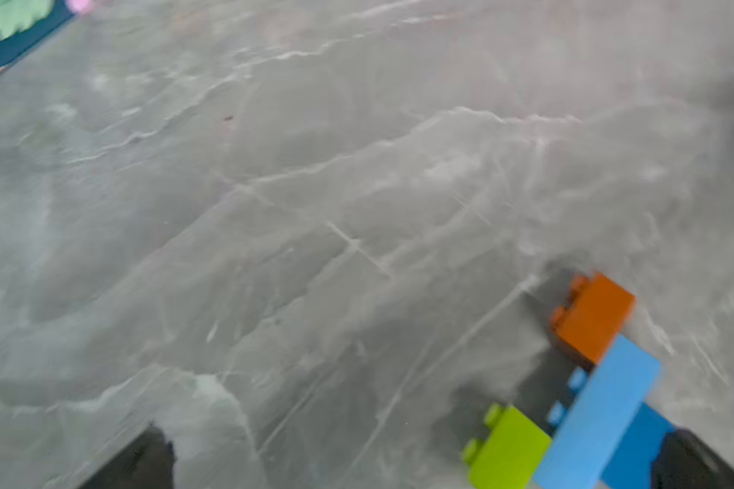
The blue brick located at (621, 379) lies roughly 5.1 in from the fingertips.
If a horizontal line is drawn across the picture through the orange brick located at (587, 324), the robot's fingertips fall below it.
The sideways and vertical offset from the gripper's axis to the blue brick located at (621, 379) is 3.1 in to the right and 2.7 in down.
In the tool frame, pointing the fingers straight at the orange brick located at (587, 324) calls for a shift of 2.7 in to the right and 2.3 in down.
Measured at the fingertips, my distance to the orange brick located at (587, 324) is 5.1 in.
